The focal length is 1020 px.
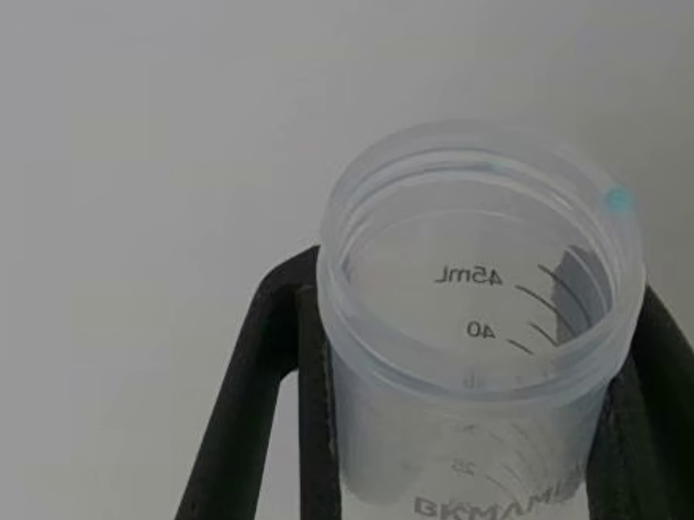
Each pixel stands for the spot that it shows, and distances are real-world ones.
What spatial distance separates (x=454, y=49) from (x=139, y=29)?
0.309 feet

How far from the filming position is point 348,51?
1.017ft

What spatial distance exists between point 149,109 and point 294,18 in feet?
0.168

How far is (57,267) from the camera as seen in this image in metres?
0.292

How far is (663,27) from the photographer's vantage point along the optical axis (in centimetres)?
33.2

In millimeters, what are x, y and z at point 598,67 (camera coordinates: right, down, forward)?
(80, -61, 327)

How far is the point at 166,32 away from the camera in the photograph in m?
0.301

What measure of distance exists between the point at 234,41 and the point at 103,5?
39 millimetres

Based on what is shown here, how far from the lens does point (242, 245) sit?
0.987 ft

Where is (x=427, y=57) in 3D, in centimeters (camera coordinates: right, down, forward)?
(2.5, -6.1, 31.4)

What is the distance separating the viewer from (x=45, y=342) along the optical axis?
289 mm

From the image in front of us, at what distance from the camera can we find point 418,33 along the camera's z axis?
314 mm

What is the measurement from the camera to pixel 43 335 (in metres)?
0.289

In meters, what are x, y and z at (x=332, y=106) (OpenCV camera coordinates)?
(-0.004, -0.045, 0.308)

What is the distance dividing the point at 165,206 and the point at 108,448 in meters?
0.072

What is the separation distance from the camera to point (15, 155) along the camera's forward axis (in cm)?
29.2
